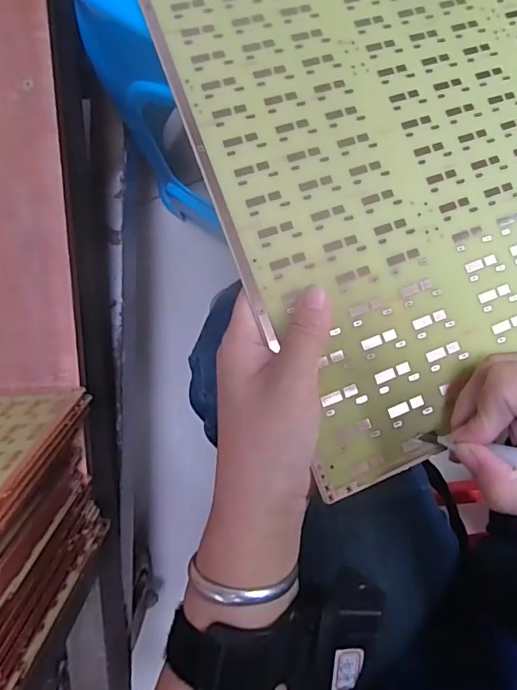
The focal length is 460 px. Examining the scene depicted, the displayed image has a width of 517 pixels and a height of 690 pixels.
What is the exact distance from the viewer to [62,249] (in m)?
0.44

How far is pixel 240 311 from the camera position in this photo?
0.26 m

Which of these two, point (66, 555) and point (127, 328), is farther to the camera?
point (127, 328)

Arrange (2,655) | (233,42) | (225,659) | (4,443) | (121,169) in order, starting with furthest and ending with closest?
(121,169), (4,443), (2,655), (233,42), (225,659)

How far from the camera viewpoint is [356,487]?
24.3 centimetres

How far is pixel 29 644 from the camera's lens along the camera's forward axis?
1.248 feet

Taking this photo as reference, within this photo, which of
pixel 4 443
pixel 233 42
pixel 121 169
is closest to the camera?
pixel 233 42

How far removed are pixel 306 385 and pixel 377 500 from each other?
0.13 metres

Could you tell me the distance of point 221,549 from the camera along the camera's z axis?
240 millimetres

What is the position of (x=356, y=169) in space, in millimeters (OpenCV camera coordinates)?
(61, -106, 256)

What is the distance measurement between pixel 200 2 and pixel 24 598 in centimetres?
41.4

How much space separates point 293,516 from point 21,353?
1.040 ft

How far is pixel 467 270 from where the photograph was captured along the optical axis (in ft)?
0.81

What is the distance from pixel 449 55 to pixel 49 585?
47.4 centimetres

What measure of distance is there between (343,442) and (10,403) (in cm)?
31.7

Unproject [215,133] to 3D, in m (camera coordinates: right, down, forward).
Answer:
(-0.020, -0.124, 0.265)

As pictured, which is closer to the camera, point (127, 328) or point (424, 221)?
point (424, 221)

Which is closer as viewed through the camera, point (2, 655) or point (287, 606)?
point (287, 606)

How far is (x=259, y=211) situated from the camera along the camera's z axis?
0.26 m

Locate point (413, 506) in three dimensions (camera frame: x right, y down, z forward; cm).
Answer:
(11.7, 11.2, 32.8)

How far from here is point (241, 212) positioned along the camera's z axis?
25.9 centimetres

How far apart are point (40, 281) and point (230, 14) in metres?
0.28

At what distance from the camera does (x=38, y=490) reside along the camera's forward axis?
0.41 m
